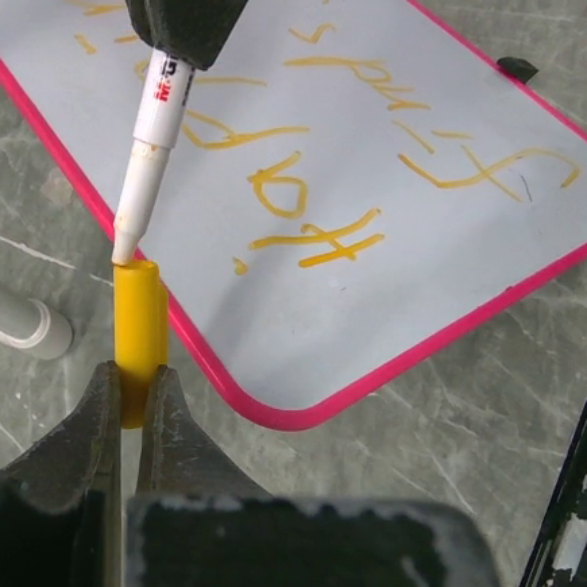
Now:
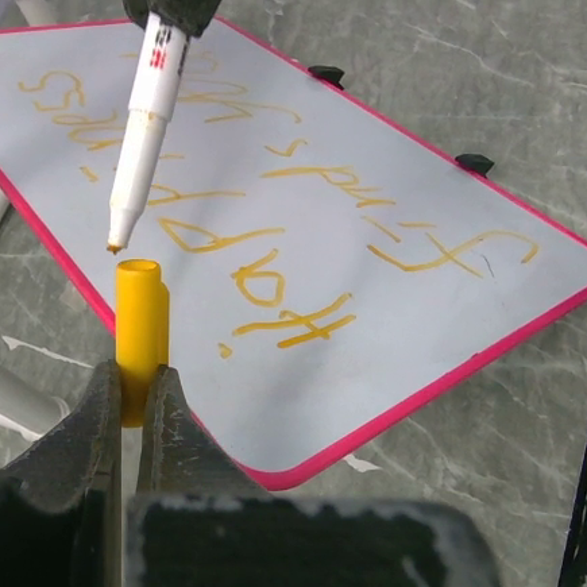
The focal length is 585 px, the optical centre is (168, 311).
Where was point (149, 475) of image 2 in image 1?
on the gripper
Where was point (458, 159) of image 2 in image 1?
[499, 63]
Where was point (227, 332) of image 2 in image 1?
[243, 245]
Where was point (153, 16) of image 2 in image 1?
moved
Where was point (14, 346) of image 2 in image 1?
out of view
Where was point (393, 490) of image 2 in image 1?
[387, 417]
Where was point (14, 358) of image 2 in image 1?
out of view
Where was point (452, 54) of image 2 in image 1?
out of view
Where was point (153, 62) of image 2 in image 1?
moved
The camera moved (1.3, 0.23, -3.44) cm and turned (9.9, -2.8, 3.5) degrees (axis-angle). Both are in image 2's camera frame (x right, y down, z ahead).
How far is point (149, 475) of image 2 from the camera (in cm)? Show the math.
In image 1: it moves with the camera, so can't triangulate
Depth by eye ≈ 8.1 cm
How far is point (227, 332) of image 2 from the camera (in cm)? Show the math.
In image 1: (243, 245)
Lens distortion: small
Without the rotation = (243, 245) rotated by (-9.9, 2.8, -3.5) degrees = (271, 341)
Shift in x = 271 − 227 = 44 px
Pixels from centre = 271 − 168 = 103 px
Depth = (focal length × move right − pixels from centre × move ahead) / shift = (585 × 1.3 − 103 × (-3.44)) / 44 = (760.5 − (-354.32)) / 44 = 1114.82 / 44 = 25.3 cm
